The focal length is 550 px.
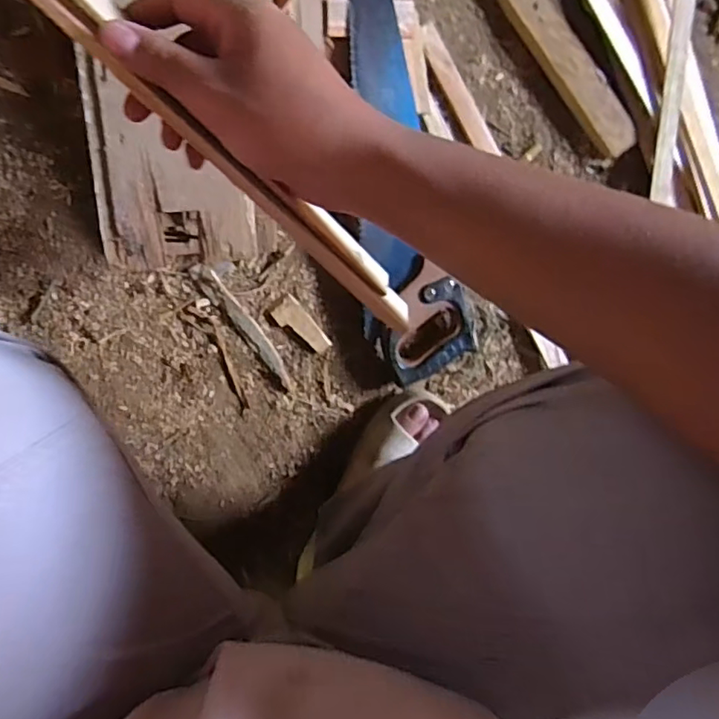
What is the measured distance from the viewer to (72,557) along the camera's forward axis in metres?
0.278

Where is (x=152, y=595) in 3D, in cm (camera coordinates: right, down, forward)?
(-12.2, 13.6, 32.8)

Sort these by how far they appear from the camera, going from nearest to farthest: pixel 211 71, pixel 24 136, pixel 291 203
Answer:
pixel 211 71, pixel 291 203, pixel 24 136

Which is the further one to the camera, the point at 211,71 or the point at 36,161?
the point at 36,161

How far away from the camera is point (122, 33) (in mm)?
244

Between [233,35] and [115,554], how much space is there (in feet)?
0.903

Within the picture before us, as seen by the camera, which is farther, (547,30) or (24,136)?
(547,30)

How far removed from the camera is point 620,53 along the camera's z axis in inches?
27.04

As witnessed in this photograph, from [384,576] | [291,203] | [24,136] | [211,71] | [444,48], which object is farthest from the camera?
[444,48]

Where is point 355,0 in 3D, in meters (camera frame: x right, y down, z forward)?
(-0.005, -0.382, 0.549)

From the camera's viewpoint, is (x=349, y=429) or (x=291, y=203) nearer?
(x=291, y=203)

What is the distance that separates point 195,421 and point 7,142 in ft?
1.245

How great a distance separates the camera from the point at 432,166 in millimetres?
247

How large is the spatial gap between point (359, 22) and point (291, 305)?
32.2 centimetres

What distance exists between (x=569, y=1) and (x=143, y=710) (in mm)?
841

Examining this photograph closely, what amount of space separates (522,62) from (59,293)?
636 millimetres

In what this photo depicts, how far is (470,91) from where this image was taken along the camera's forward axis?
26.94 inches

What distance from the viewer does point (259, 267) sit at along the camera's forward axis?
25.40 inches

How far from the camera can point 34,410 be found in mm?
270

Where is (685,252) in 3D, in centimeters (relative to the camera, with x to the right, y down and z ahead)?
(13.1, -4.5, 23.5)

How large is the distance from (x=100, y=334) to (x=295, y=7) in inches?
16.46

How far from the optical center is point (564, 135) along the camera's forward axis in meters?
0.723

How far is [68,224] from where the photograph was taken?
58.4 centimetres
